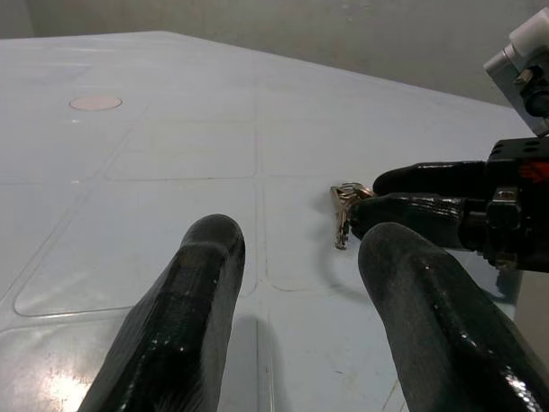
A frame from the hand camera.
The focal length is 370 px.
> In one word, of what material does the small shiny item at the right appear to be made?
Metal
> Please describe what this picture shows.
Two dark gripper fingers extend over a white surface, while another black gripper at the right holds a small, shiny metal item.
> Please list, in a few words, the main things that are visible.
Black gripper fingers, small metal item, white surface, grey wall
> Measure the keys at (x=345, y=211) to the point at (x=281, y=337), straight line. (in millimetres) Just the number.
91
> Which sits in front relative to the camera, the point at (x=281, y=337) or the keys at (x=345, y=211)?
point at (x=281, y=337)
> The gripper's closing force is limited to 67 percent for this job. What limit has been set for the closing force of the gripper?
The closing force is limited to 67 percent.
